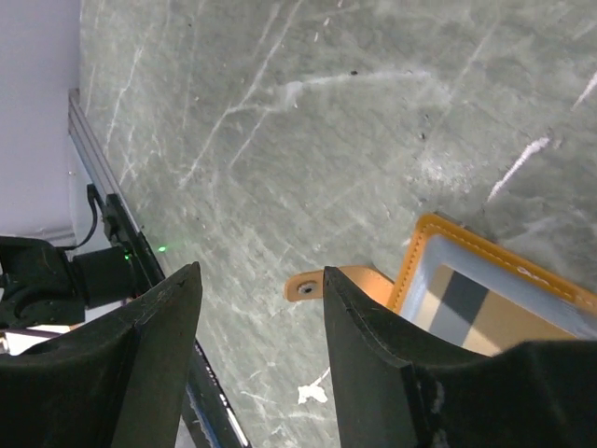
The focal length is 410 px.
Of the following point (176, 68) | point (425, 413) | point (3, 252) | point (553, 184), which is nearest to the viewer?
point (425, 413)

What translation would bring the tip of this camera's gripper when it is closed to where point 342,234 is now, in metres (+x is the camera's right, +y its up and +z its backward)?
(0.036, 0.013, -0.060)

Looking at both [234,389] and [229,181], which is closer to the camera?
[229,181]

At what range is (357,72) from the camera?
0.596 ft

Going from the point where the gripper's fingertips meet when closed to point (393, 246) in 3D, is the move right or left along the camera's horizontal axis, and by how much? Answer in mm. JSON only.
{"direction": "right", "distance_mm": 57}

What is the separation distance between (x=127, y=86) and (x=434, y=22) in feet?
1.113

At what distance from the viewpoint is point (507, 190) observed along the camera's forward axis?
0.144 m

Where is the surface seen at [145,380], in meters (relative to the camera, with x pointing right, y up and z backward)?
(-0.032, -0.033, -0.083)

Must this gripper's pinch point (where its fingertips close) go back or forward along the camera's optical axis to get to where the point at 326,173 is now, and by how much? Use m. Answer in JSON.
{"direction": "forward", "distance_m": 0.060}

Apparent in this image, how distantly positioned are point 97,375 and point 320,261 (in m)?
0.170

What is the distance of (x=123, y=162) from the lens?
45.5 cm

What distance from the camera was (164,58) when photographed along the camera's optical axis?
323 millimetres

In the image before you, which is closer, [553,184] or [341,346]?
[341,346]

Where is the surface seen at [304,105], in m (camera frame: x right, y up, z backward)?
(0.003, 0.062, -0.211)

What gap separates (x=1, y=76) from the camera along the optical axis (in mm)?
493

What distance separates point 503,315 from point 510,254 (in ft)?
0.075

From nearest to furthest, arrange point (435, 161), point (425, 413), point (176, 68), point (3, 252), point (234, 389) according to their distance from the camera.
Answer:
1. point (425, 413)
2. point (435, 161)
3. point (176, 68)
4. point (234, 389)
5. point (3, 252)

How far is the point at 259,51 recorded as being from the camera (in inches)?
9.08

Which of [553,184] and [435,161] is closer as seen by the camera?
[553,184]

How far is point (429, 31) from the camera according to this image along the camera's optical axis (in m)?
0.153

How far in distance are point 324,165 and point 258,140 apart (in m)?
0.057

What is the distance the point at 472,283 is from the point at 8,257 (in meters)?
0.404

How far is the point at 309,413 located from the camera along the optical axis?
0.863 ft

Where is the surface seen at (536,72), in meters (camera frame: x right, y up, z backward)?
(0.075, 0.048, -0.130)

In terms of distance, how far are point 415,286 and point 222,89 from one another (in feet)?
0.597

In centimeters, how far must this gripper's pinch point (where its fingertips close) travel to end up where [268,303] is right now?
13.1

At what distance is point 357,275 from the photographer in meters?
0.198
